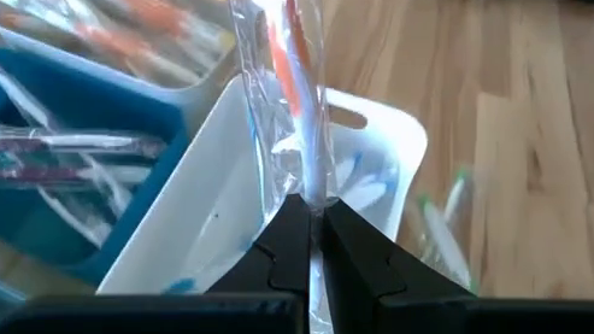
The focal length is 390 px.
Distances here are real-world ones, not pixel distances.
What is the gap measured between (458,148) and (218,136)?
21.6 centimetres

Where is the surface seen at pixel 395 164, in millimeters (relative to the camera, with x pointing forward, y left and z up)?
(281, -70, 2)

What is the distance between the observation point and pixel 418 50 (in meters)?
0.42

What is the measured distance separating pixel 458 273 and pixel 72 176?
10.96 inches

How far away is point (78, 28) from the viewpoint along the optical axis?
11.66 inches

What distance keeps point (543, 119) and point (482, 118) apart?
0.199 feet

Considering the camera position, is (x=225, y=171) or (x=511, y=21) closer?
(x=225, y=171)

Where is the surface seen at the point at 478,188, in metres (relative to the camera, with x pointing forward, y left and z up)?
(0.332, -0.151, -0.018)

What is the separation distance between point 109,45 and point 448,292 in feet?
1.04

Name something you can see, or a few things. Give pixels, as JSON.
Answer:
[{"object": "orange-handled toothbrush", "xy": [282, 44]}]

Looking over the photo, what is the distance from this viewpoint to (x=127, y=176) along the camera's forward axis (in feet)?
0.92

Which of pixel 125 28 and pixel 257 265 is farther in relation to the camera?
pixel 125 28

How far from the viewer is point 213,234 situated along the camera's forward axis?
291 mm

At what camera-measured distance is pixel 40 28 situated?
0.29 meters

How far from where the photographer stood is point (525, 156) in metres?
0.35

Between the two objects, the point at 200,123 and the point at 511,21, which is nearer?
the point at 200,123

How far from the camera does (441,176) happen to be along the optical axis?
0.34 m

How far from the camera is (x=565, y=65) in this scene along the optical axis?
424 mm
